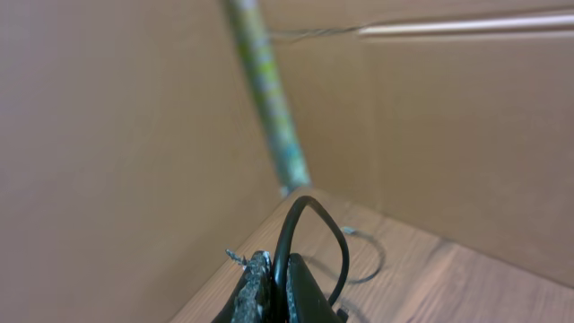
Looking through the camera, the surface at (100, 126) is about 44.0 cm away.
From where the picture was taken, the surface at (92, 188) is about 45.0 cm away.
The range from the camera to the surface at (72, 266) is 45.0 cm.
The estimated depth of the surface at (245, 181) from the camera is 68.5 cm.
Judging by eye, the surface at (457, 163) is 47.9 cm from the camera.
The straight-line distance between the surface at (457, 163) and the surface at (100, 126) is 57.3 cm.
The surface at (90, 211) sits 45.3 cm from the camera.
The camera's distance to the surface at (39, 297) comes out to 42.7 cm.
